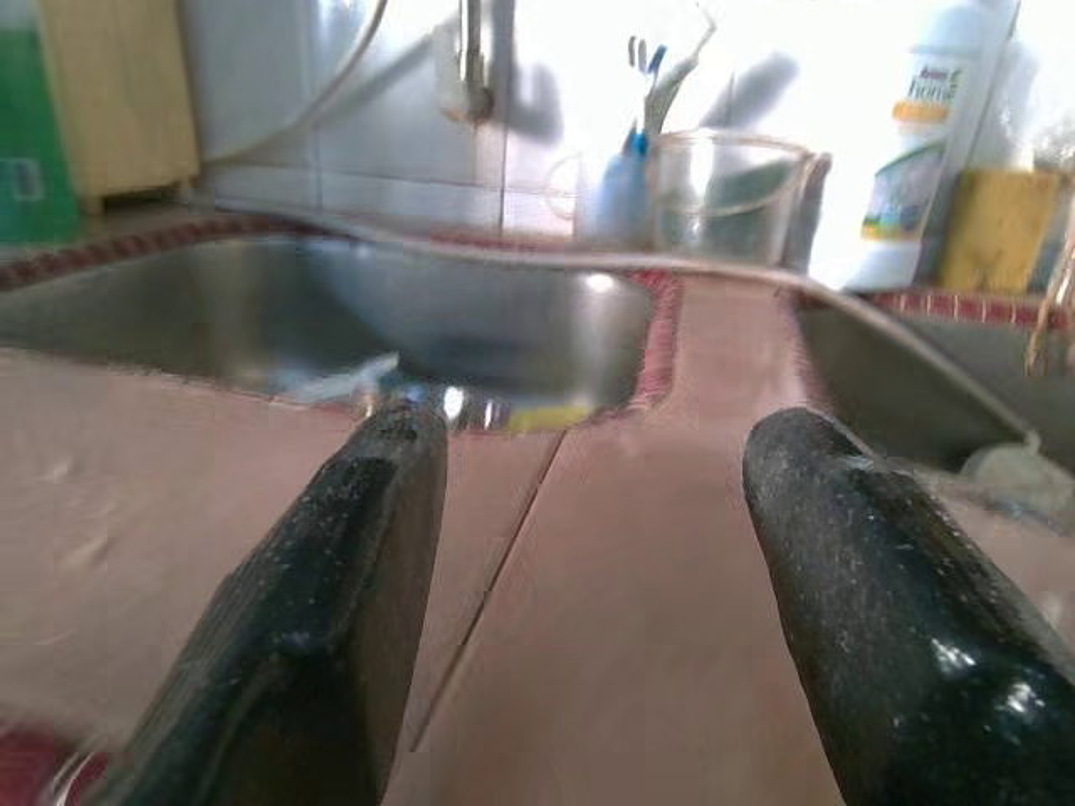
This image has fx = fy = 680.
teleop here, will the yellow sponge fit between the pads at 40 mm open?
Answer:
no
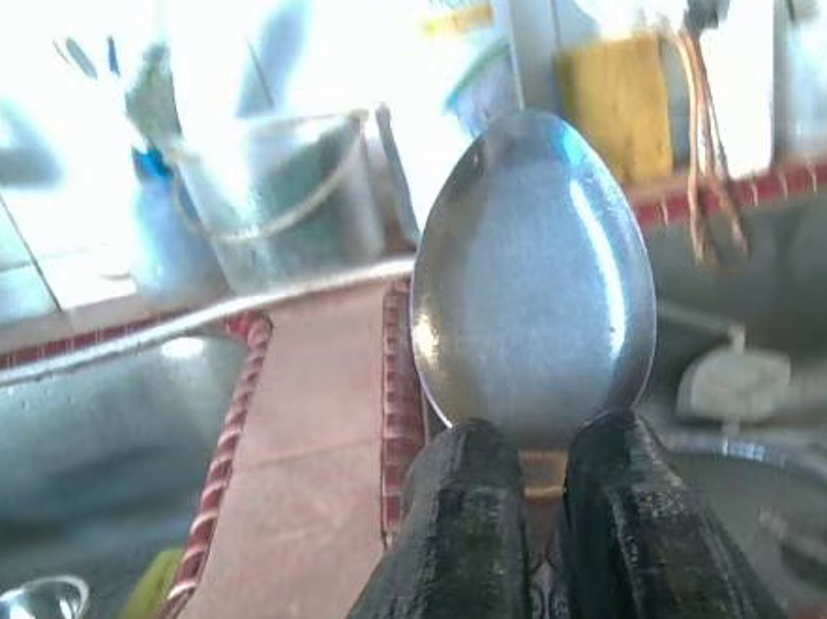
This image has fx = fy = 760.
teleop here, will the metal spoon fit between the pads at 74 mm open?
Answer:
yes
